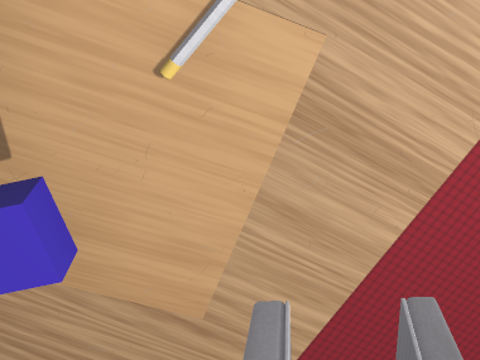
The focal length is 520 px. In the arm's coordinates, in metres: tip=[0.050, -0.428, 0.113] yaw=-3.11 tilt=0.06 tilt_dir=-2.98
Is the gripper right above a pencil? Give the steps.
Pencil: pixel (222, 4)
Going straight down, the gripper lands at: (293, 67)
Offset right in the picture ≈ -0.037 m
Offset up in the picture ≈ 0.039 m
Picture right, in the arm's axes = (cos(yaw), sin(yaw)) = (cos(-3.11), sin(-3.11)) = (-1.000, -0.032)
Picture up, in the arm's axes = (-sin(yaw), cos(yaw)) = (0.032, -1.000)
Move = offset right * picture right + offset up * picture up = -0.037 * (-1.000, -0.032) + 0.039 * (0.032, -1.000) = (0.038, -0.038) m
Goal = tip + move = (0.050, -0.428) + (0.038, -0.038) = (0.088, -0.466) m
Length of the move = sqrt(0.038^2 + (-0.038)^2) = 0.054 m
Lined up (within 0.02 m)? 0.054 >= 0.02, so no
